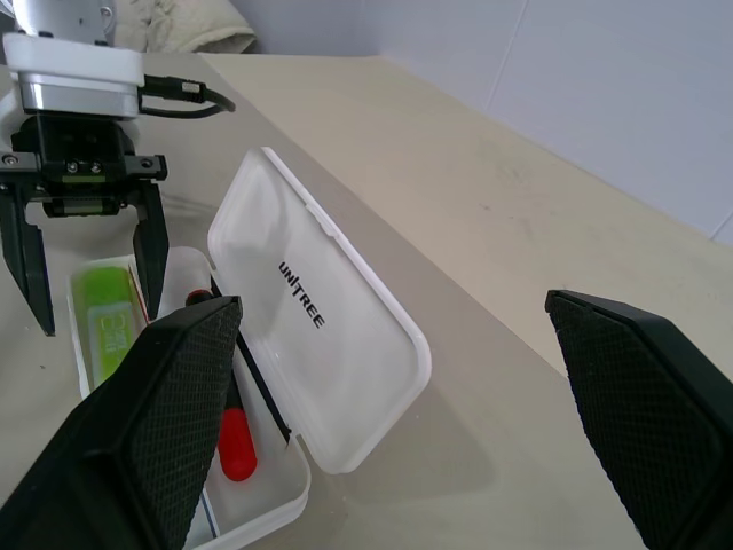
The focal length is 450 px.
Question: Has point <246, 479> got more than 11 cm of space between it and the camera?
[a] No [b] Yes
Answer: b

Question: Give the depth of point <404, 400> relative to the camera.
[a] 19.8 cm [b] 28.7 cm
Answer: a

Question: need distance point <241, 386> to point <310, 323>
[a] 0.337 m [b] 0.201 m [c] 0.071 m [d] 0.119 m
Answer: c

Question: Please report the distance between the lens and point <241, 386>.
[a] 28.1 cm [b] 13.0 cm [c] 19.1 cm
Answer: a

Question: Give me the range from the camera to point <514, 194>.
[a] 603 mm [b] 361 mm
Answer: a

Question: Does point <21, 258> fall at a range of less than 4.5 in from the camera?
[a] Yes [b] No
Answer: b

